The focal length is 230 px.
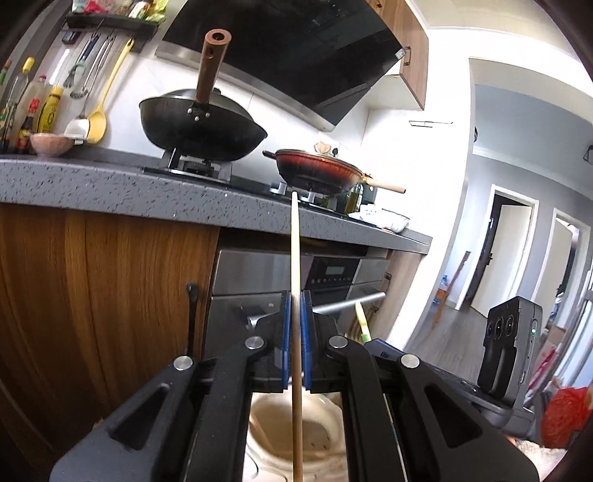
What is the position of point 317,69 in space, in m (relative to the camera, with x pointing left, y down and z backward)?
(-0.099, -0.722, -0.742)

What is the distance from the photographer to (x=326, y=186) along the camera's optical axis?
28.62 inches

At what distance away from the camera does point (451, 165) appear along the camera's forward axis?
89.8 centimetres

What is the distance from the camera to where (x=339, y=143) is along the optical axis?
1.186 metres

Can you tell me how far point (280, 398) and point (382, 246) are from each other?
20.09 inches

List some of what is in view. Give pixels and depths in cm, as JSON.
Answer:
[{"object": "grey speckled counter", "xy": [111, 189], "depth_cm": 17.0}]

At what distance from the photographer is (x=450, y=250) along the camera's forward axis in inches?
41.32

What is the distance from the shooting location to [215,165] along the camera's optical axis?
0.543m

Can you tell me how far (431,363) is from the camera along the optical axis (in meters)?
1.336

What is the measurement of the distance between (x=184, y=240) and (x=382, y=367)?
0.271m

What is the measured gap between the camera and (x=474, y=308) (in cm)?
301.9

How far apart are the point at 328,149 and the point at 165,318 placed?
0.750 m

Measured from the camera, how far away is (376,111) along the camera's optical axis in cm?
122.3

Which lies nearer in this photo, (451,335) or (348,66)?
(348,66)

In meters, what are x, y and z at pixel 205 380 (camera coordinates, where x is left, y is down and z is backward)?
(0.029, 0.045, -0.061)

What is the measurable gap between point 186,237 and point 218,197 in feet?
0.228

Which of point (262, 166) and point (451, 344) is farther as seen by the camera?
point (451, 344)

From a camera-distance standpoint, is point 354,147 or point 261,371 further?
point 354,147
